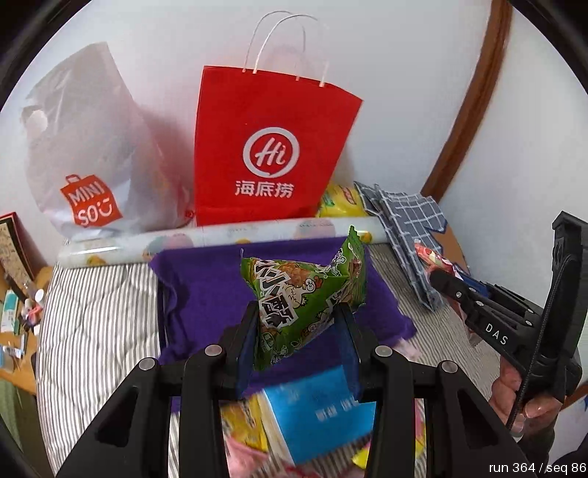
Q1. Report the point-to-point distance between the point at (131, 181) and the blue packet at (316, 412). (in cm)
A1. They're about 34.0 centimeters apart.

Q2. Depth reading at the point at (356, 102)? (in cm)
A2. About 27.0 centimeters.

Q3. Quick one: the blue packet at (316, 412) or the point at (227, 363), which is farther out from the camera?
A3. The blue packet at (316, 412) is the more distant one.

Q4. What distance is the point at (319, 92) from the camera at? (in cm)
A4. Roughly 25.2 centimeters.

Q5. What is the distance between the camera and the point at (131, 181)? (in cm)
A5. About 22.5 centimeters.

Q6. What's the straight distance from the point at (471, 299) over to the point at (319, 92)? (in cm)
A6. ~29.7 centimeters

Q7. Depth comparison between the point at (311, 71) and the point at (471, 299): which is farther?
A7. The point at (311, 71) is the farther one.

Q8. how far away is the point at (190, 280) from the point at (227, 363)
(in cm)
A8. My estimate is 26.4 centimeters.

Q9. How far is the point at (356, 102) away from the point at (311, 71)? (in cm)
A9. Straight line: 13.5 centimeters.

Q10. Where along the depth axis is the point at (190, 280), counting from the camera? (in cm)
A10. Maybe 29.8 centimeters.

